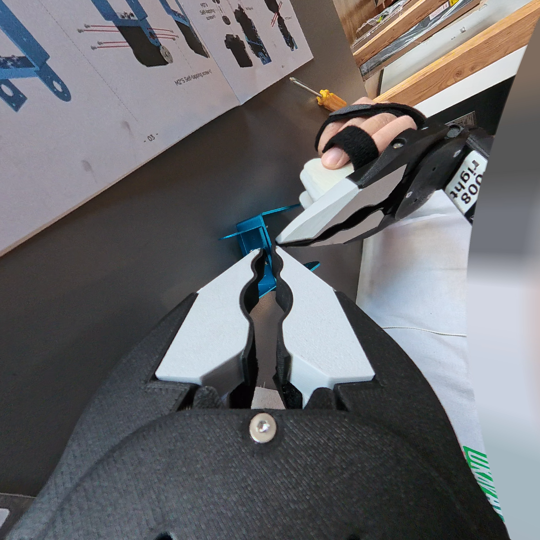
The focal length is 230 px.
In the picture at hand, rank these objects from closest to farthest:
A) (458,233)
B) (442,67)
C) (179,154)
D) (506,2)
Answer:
(179,154) → (458,233) → (442,67) → (506,2)

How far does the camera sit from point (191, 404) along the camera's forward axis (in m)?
0.060

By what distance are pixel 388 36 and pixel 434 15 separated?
164.9 centimetres

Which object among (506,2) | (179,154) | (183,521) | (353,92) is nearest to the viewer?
(183,521)

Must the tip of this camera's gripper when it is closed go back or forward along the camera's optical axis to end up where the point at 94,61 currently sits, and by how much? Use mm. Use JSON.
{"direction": "back", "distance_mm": 47}

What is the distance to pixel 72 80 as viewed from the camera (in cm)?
10.0

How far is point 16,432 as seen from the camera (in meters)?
0.079

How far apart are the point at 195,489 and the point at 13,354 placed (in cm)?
8.7

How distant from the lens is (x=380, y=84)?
480.8cm

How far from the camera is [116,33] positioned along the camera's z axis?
112 mm

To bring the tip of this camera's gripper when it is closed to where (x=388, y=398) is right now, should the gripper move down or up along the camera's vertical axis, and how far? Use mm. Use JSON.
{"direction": "down", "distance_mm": 48}

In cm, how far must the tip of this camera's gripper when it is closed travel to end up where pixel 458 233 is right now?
25.0

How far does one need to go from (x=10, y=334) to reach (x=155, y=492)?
0.274 feet

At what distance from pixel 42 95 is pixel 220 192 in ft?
0.296

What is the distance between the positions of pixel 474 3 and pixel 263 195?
6.246 m

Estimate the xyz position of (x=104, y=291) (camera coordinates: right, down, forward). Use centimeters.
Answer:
(-7.5, 1.0, 10.3)

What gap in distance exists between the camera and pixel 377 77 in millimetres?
4965

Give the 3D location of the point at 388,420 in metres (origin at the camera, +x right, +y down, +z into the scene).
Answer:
(0.029, 0.036, 0.055)

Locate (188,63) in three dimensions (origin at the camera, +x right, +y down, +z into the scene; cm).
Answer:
(-5.1, -12.7, 14.0)

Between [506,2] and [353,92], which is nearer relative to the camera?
[353,92]

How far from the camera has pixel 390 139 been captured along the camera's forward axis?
0.162 metres

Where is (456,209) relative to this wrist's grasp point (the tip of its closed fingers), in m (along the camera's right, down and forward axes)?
(0.232, -0.062, 0.130)

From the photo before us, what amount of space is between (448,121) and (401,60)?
309.5cm

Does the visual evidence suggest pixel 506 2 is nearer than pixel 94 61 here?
No

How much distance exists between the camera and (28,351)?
8.3cm

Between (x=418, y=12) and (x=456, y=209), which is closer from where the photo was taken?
(x=456, y=209)

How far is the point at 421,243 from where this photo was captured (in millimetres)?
284
